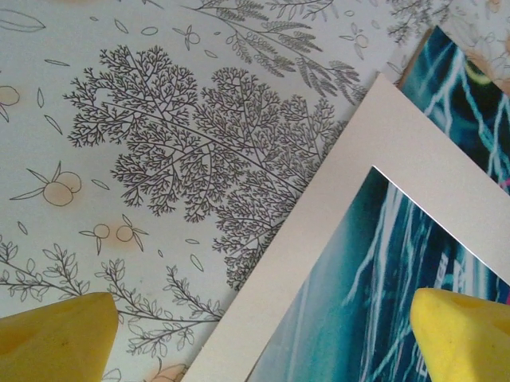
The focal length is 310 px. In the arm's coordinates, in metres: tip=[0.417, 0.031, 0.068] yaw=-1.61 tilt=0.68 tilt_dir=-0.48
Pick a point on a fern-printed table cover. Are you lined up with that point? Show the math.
Fern-printed table cover: pixel (169, 127)
Spot straight below the gripper: (226, 283)
Offset right in the picture ≈ -0.028 m
Offset up in the picture ≈ 0.070 m
Picture right, in the arm's axes = (cos(yaw), sin(yaw)) = (cos(-1.61), sin(-1.61)) = (-0.039, -0.999)
Picture up, in the arm's axes = (-sin(yaw), cos(yaw)) = (0.999, -0.039)
Move = offset right × picture right + offset up × picture up = -0.028 × (-0.039, -0.999) + 0.070 × (0.999, -0.039) = (0.071, 0.025) m
Target = tip + move = (0.417, 0.031) + (0.071, 0.025) = (0.488, 0.056) m
Distance to move = √(0.071² + 0.025²) = 0.075 m
Lined up (within 0.02 m)? 0.075 ≥ 0.02, so no
